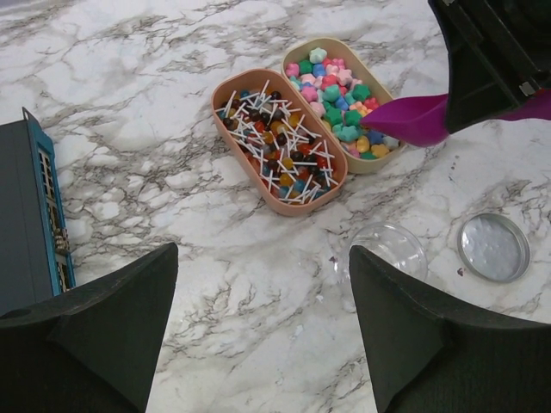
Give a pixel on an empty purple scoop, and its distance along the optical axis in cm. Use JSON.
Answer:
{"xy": [411, 120], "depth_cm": 33.9}

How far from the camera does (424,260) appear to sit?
39.9cm

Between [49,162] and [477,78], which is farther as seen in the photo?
[49,162]

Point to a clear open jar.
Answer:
(384, 249)

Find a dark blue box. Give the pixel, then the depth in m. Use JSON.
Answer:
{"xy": [34, 224], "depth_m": 0.339}

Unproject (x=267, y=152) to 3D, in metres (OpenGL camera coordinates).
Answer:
(-0.013, 0.069, -0.403)

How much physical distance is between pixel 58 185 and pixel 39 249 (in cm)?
10.1

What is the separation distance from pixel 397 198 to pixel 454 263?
102mm

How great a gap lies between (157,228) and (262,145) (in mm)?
156

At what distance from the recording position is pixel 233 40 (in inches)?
19.35

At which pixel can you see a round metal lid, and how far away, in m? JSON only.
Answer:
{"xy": [493, 246], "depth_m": 0.408}

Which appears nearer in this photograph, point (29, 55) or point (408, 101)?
point (408, 101)

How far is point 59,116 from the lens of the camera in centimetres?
43.1

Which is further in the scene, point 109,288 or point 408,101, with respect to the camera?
point 408,101

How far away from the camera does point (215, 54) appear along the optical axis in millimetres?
481

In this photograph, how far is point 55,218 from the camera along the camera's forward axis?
1.211ft

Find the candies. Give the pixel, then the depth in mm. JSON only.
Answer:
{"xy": [337, 99], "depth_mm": 439}

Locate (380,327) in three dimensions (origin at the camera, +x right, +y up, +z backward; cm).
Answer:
(3.2, -3.7, -10.5)

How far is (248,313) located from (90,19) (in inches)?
18.77

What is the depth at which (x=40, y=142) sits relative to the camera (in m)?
0.385

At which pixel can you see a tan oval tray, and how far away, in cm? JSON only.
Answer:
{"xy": [380, 162], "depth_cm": 39.7}

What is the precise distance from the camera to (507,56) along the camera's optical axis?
216 millimetres

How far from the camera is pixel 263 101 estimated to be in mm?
423
